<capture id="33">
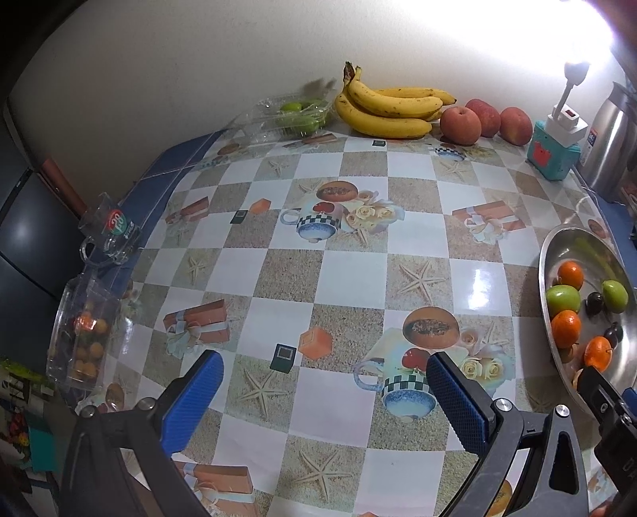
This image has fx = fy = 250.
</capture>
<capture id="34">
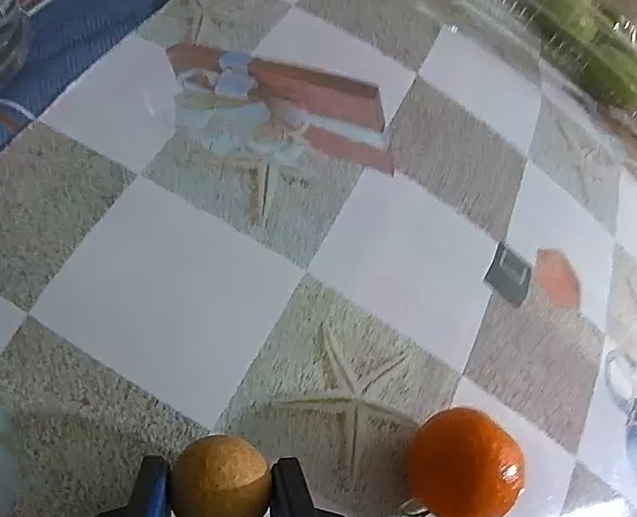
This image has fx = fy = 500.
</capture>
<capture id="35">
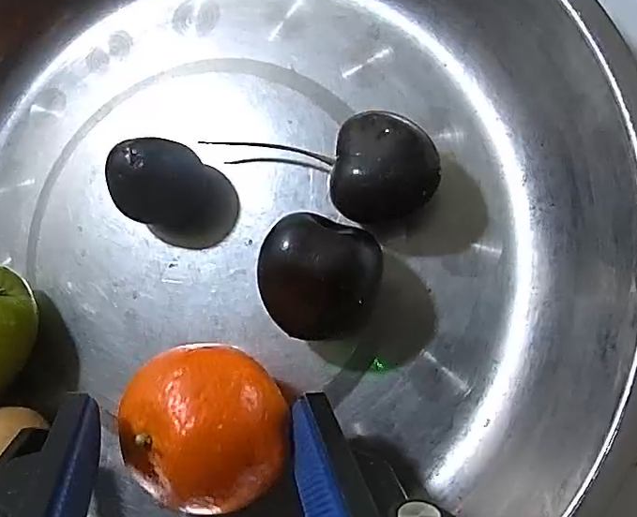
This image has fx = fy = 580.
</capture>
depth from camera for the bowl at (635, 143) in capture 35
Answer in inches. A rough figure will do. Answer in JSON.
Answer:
{"estimate_in": 4}
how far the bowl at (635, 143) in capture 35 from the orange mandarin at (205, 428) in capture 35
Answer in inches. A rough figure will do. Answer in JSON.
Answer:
{"estimate_in": 4}
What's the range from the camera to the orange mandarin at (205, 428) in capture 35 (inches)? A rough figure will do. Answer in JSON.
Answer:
{"estimate_in": 4}
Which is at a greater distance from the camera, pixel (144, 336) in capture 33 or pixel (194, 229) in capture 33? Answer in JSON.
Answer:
{"estimate": "pixel (194, 229) in capture 33"}
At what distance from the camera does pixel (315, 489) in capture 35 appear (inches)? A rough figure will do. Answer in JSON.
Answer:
{"estimate_in": 4}
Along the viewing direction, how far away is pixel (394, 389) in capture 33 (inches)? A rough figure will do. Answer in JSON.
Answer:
{"estimate_in": 7}
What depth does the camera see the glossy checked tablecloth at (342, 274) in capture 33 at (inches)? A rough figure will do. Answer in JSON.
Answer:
{"estimate_in": 10}
